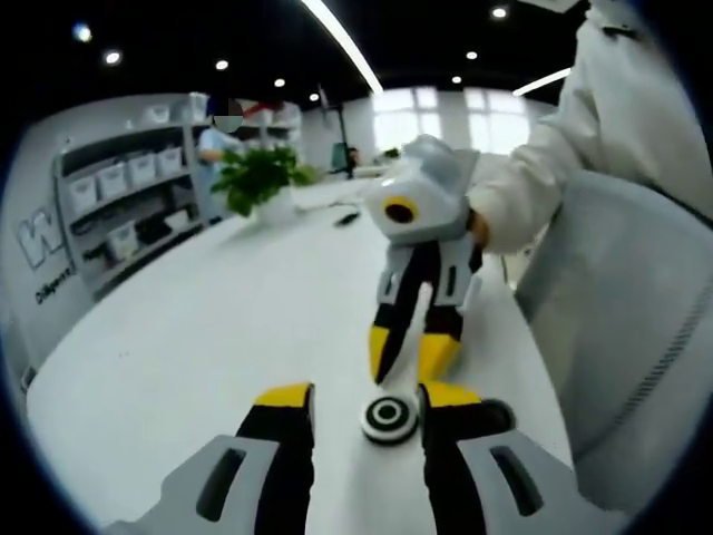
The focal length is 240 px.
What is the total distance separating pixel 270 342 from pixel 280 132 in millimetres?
4296

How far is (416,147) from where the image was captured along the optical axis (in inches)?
6.31

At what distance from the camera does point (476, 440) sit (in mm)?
53

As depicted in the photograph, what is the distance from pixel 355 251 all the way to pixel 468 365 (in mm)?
319

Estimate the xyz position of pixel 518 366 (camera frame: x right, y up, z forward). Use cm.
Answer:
(14.7, -8.8, 17.4)

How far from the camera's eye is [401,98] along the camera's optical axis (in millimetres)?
3796

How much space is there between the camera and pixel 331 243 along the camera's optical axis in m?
0.52

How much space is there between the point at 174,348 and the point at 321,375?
0.24 m

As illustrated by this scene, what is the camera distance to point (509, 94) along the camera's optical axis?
316.0 cm

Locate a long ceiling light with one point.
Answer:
(347,42)

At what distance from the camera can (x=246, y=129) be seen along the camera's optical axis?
2676 millimetres

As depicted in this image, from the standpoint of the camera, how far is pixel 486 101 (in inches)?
134.11

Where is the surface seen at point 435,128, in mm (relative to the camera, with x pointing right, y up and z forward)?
(1448, 2834, 3893)

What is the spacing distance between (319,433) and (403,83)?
535.3 centimetres

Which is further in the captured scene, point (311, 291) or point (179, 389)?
point (311, 291)

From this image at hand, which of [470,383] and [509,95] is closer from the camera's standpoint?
[470,383]

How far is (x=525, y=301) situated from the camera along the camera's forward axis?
255 millimetres
